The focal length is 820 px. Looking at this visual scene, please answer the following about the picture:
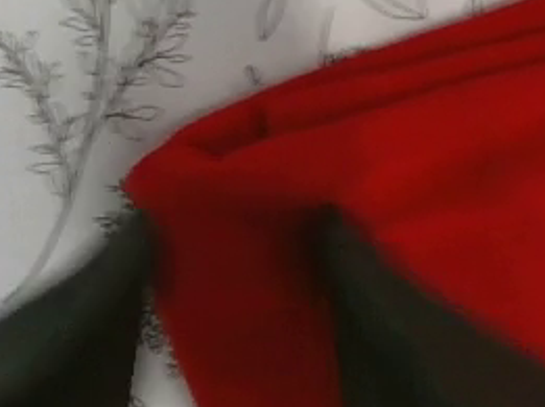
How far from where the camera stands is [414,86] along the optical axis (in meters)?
0.144

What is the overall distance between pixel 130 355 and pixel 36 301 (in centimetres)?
2.5

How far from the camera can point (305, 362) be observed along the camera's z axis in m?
0.155

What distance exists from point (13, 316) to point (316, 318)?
69 millimetres

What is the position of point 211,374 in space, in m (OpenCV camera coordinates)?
(-0.011, 0.032, 0.157)

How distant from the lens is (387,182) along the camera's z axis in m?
0.144

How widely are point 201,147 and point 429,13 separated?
0.156 feet

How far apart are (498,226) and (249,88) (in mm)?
51

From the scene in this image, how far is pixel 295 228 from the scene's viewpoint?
0.480 ft

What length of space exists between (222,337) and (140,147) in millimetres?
38

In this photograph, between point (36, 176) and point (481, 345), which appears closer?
point (481, 345)

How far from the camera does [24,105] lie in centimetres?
14.4

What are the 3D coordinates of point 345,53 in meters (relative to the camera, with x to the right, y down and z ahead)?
(0.013, -0.027, 0.147)

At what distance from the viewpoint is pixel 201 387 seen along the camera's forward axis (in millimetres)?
159

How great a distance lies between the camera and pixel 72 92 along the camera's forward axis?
0.144m

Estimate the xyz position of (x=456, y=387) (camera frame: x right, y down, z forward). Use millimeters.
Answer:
(16, 16, 73)

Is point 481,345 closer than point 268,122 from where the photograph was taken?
Yes

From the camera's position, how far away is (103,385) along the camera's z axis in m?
0.101

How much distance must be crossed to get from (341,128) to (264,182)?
1.6 cm

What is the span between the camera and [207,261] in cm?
14.8
